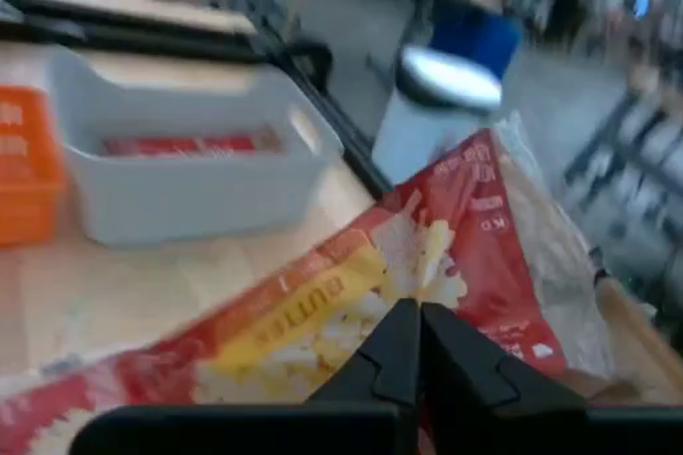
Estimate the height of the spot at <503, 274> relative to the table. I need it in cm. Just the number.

19.4

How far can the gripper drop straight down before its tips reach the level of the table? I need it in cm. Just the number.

18.4

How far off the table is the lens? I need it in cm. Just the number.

26.2

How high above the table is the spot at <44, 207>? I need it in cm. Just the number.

3.2

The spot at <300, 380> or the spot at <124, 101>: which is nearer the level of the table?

spot at <124, 101>

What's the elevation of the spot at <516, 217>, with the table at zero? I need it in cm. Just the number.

20.2

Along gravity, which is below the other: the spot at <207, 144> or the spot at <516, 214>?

spot at <207, 144>

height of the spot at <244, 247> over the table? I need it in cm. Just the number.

0.0

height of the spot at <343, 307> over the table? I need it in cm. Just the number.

16.9

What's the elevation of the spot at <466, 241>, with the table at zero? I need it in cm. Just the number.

19.5

